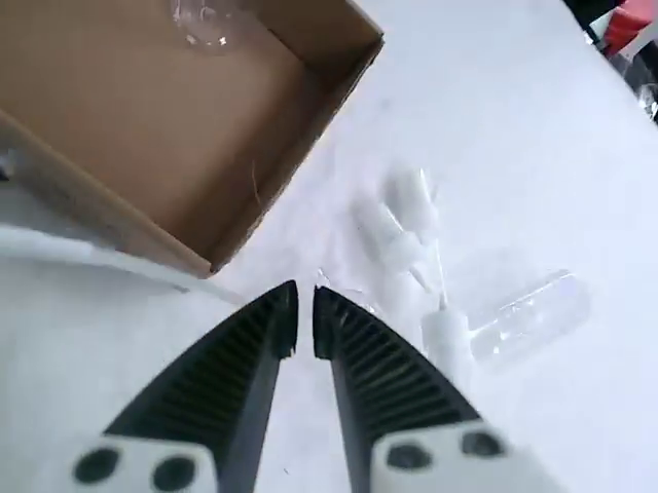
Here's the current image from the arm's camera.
Question: Report the depth value at the surface at column 316, row 50.
Answer: 26.4 cm

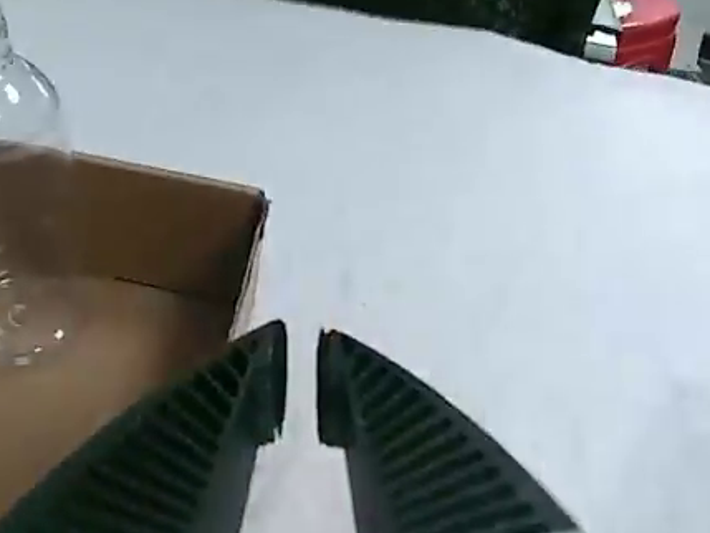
Question: Report the depth value at the surface at column 300, row 441.
Answer: 23.6 cm

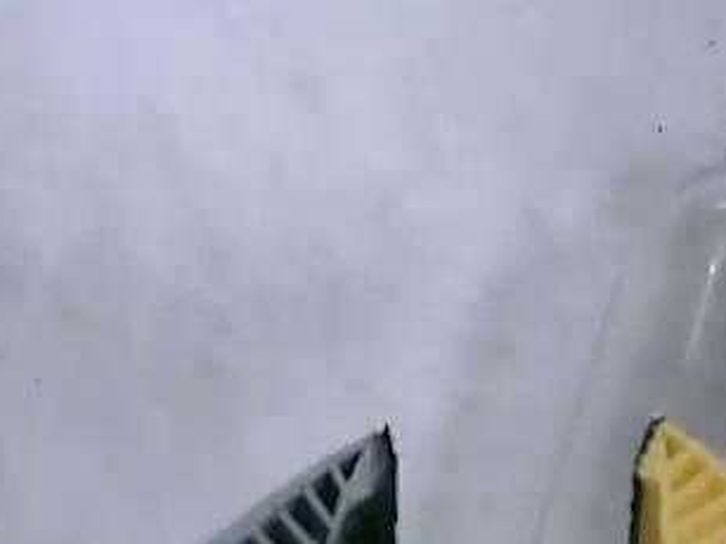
Question: Report the depth value at the surface at column 396, row 223.
Answer: 18.1 cm

